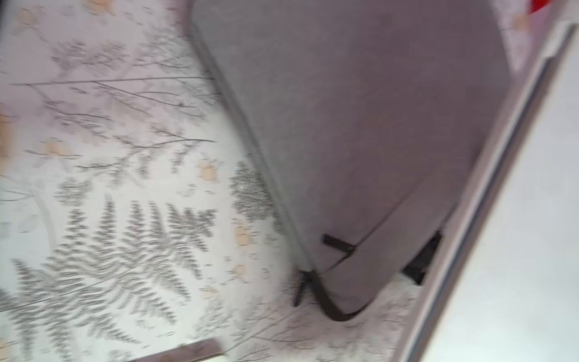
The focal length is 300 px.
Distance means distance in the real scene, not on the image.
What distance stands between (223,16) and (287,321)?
233mm

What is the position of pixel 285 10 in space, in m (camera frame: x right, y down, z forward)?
(-0.007, -0.116, 0.243)

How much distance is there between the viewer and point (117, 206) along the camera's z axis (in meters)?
0.188

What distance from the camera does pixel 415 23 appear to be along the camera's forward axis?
343 millimetres

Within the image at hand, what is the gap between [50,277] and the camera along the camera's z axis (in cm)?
15.9

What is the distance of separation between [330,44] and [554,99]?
0.480 feet

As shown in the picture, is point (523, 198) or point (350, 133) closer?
point (523, 198)

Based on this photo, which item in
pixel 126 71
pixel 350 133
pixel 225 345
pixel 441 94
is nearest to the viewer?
pixel 126 71

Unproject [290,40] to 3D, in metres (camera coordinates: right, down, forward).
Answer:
(-0.003, -0.096, 0.243)

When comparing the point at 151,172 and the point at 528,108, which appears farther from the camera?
the point at 151,172

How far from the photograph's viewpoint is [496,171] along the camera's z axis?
0.553 ft

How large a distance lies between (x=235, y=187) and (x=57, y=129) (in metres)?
0.132

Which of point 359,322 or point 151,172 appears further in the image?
point 359,322

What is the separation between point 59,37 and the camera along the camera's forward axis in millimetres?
178

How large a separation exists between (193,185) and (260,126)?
65 mm

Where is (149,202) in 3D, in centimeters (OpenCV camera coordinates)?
(-10.1, 1.4, 20.2)

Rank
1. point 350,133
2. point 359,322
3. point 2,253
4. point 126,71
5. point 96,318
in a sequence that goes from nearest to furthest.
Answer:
point 2,253, point 96,318, point 126,71, point 350,133, point 359,322

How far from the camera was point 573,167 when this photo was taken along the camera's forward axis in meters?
0.177

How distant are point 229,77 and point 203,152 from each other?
54mm

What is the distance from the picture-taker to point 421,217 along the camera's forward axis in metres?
0.339

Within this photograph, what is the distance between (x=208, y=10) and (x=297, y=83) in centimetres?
7.9

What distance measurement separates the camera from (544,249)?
17.6cm

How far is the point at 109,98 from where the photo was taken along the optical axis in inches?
7.58
